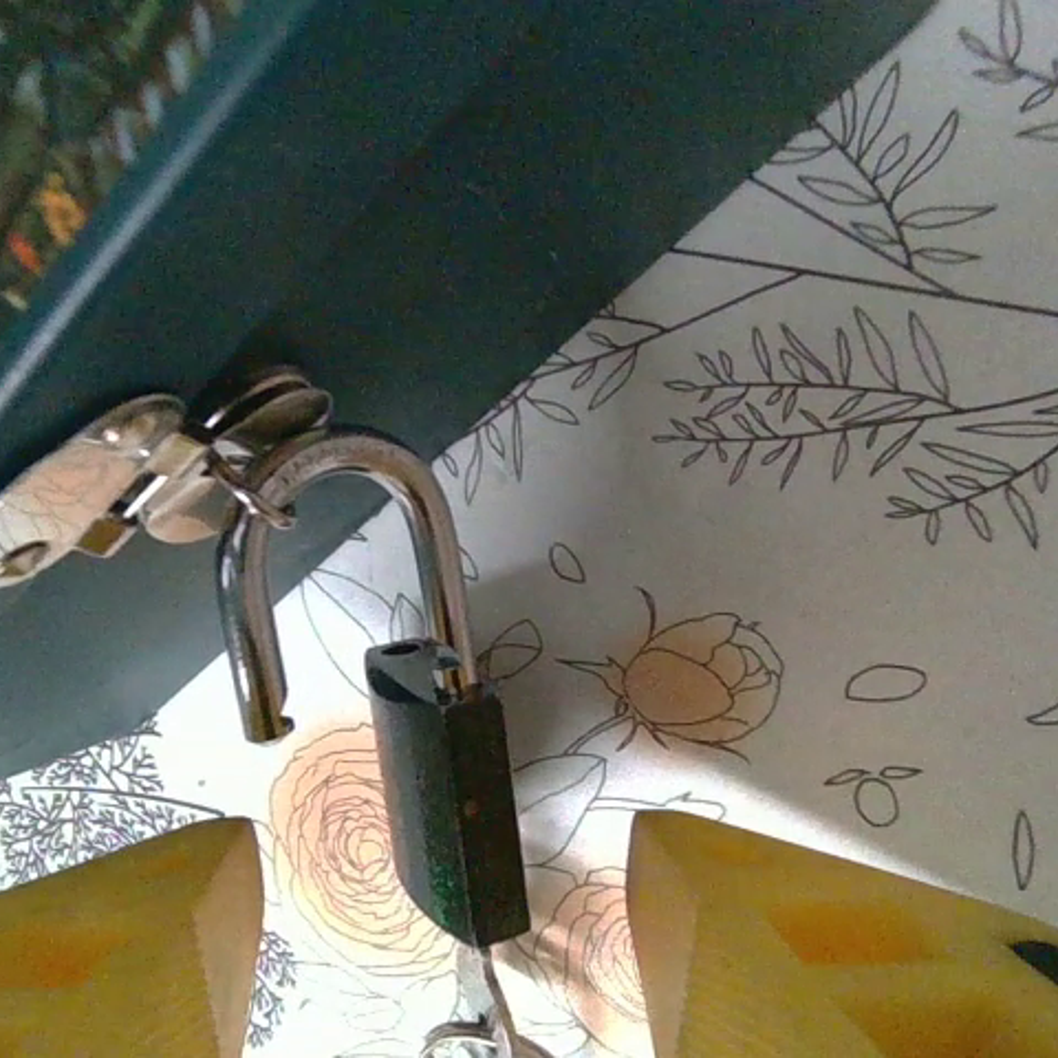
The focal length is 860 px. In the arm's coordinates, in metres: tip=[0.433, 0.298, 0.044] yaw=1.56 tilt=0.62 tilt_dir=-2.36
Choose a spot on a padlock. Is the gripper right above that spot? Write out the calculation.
Padlock: pixel (452, 805)
Spot straight below the gripper: (448, 853)
Offset right in the picture ≈ 0.001 m
Offset up in the picture ≈ 0.006 m
Picture right, in the arm's axes = (cos(yaw), sin(yaw)) = (cos(1.56), sin(1.56)) = (0.011, 1.000)
Picture up, in the arm's axes = (-sin(yaw), cos(yaw)) = (-1.000, 0.011)
Move = offset right * picture right + offset up * picture up = 0.001 * (0.011, 1.000) + 0.006 * (-1.000, 0.011) = (-0.006, 0.001) m
Goal = tip + move = (0.433, 0.298) + (-0.006, 0.001) = (0.427, 0.299) m
Length of the move = sqrt((-0.006)^2 + 0.001^2) = 0.006 m
Lined up (within 0.02 m)? 0.006 < 0.02, so yes
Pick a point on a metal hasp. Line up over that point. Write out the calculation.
Metal hasp: pixel (87, 519)
Spot straight below the gripper: (448, 853)
Offset right in the picture ≈ -0.011 m
Offset up in the picture ≈ 0.038 m
Picture right, in the arm's axes = (cos(yaw), sin(yaw)) = (cos(1.56), sin(1.56)) = (0.011, 1.000)
Picture up, in the arm's axes = (-sin(yaw), cos(yaw)) = (-1.000, 0.011)
Move = offset right * picture right + offset up * picture up = -0.011 * (0.011, 1.000) + 0.038 * (-1.000, 0.011) = (-0.038, -0.011) m
Goal = tip + move = (0.433, 0.298) + (-0.038, -0.011) = (0.395, 0.287) m
Length of the move = sqrt((-0.038)^2 + (-0.011)^2) = 0.040 m
Already lined up (within 0.02 m)? 0.040 >= 0.02, so no
